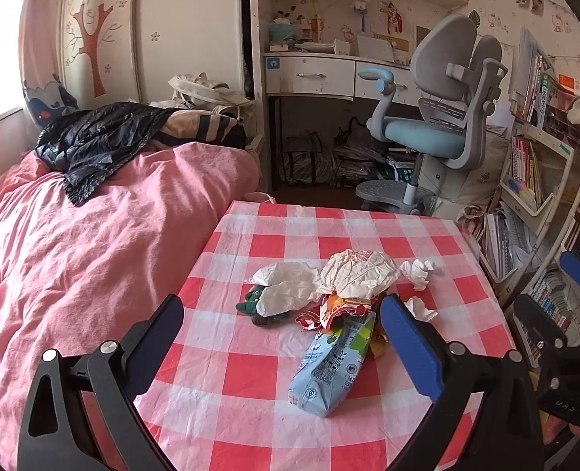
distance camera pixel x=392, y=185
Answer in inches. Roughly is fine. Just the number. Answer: 44
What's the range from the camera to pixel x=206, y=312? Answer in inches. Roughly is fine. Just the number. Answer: 11
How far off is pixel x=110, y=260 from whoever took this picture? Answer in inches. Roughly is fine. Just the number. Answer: 11
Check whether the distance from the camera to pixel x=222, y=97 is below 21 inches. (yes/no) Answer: no
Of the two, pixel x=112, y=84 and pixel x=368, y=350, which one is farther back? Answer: pixel x=112, y=84
